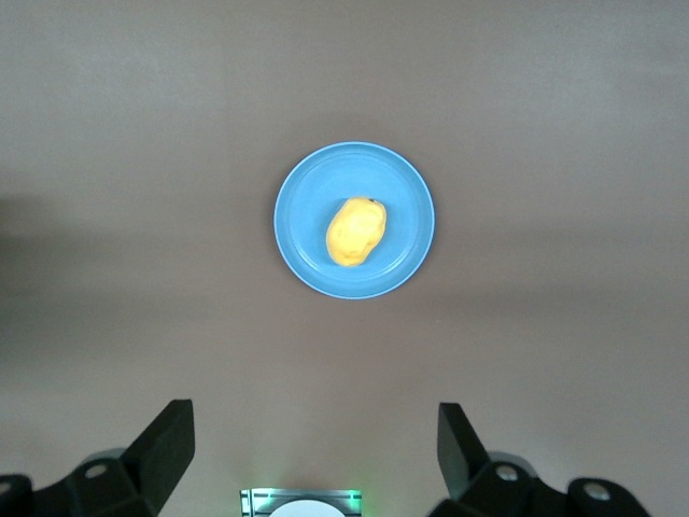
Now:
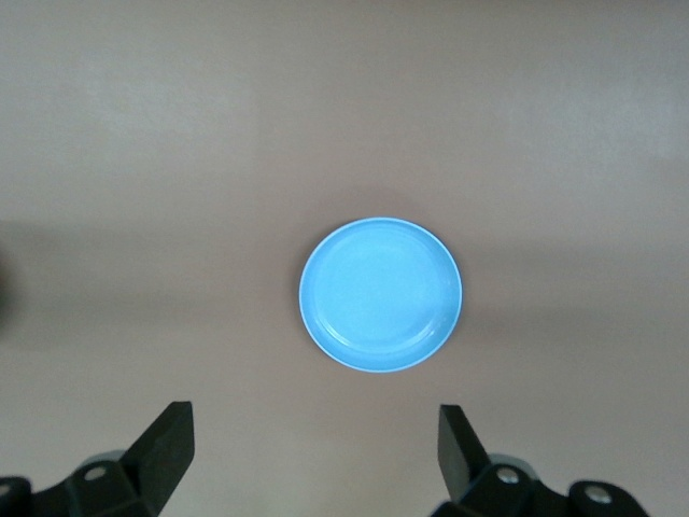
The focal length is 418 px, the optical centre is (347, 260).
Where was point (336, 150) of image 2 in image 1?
[303, 75]
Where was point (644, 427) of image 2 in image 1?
[619, 345]
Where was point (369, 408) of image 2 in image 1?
[351, 337]
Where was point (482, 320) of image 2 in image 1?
[458, 245]
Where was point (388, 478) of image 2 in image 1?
[372, 406]
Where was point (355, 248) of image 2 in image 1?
[328, 176]
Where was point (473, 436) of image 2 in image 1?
on the gripper
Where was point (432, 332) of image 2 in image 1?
[408, 258]
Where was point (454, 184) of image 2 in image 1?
[424, 106]
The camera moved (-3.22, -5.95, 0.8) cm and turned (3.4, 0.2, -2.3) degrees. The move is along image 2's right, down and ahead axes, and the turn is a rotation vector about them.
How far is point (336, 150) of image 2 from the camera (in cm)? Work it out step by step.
In image 1: (303, 75)
Lens distortion: small
With the camera's turn undone = (303, 75) rotated by (-3.4, -0.2, 2.3) degrees = (309, 102)
Disparity in y = 102 - 150 = -48 px
Pixels from centre = 102 - 260 = -158 px
Depth = (focal length * move down - pixels from centre * move ahead) / disparity = (418 * (-5.95) - (-158) * 0.8) / (-48) = (-2487.1 - (-126.4)) / (-48) = -2360.7 / (-48) = 49.2 cm
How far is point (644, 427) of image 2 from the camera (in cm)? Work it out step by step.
In image 1: (619, 345)
Lens distortion: small
With the camera's turn undone = (619, 345) rotated by (-3.4, -0.2, 2.3) degrees = (617, 382)
Disparity in y = 382 - 427 = -45 px
Pixels from centre = 382 - 260 = 122 px
Depth = (focal length * move down - pixels from centre * move ahead) / disparity = (418 * (-5.95) - 122 * 0.8) / (-45) = (-2487.1 - 97.6) / (-45) = -2584.7 / (-45) = 57.4 cm
